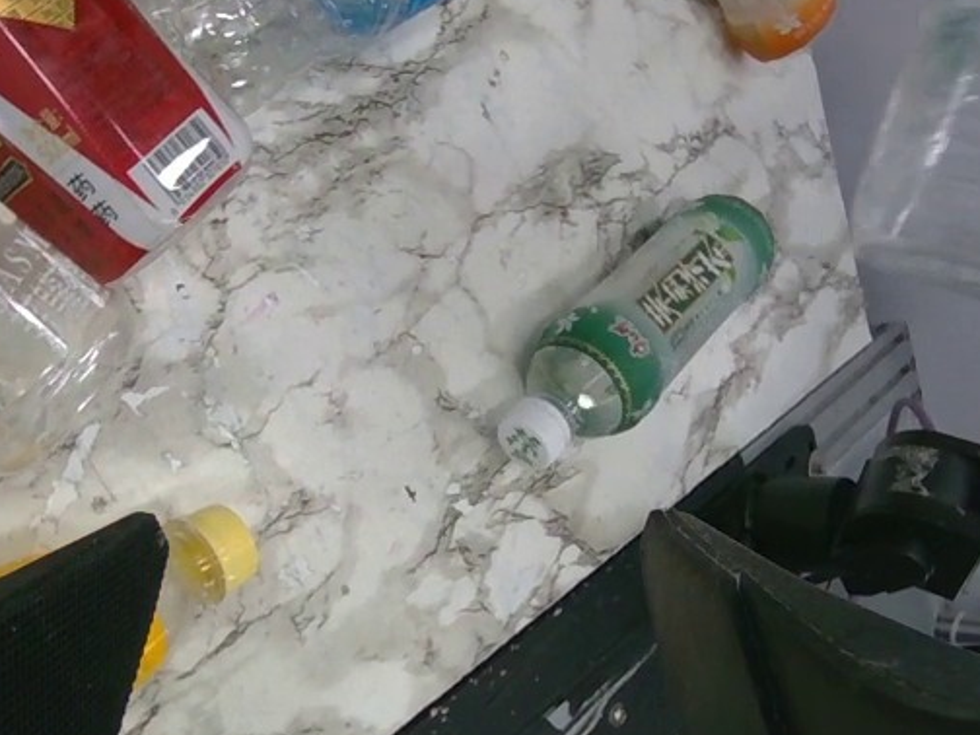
how far sideways is the marble at pixel (471,160) from the tool tip
In cm, please.
2.5 right
In this picture, the yellow bottle at pixel (212,560) is left of the gripper or right?
left
From the fingertips, how far forward (along the gripper axis) is the marble at pixel (471,160)? In cm, please.
28.4
Along the gripper's pointing direction, would the yellow bottle at pixel (212,560) lie beyond a 10 centimeters advance?
No.
Fingertips: closer than 40 centimeters to the green bottle at pixel (613,350)?
Yes.
